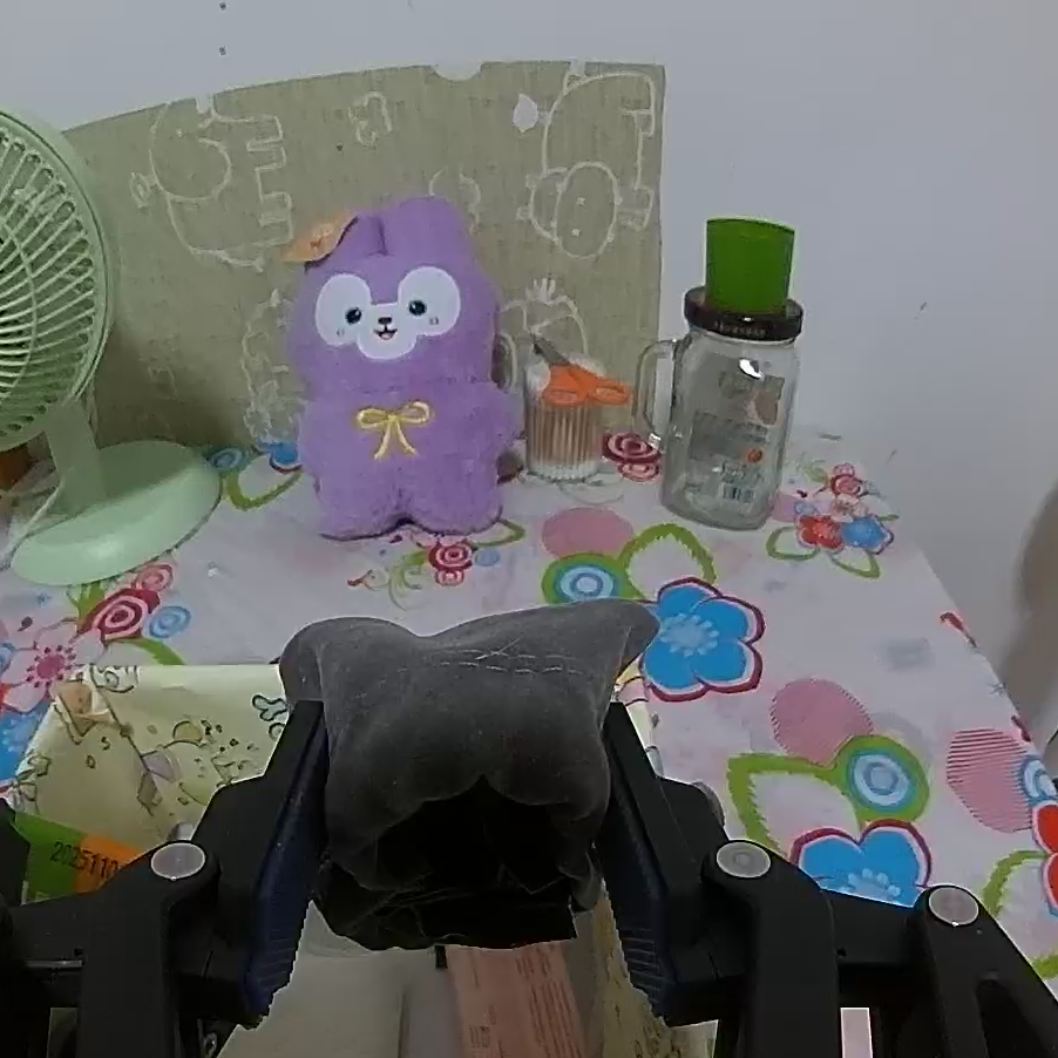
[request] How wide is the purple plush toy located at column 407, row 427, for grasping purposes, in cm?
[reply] approx. 11.6 centimeters
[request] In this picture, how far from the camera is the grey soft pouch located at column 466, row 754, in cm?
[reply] approx. 8.9 centimeters
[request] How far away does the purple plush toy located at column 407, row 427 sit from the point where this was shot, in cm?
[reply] approx. 41.9 centimeters
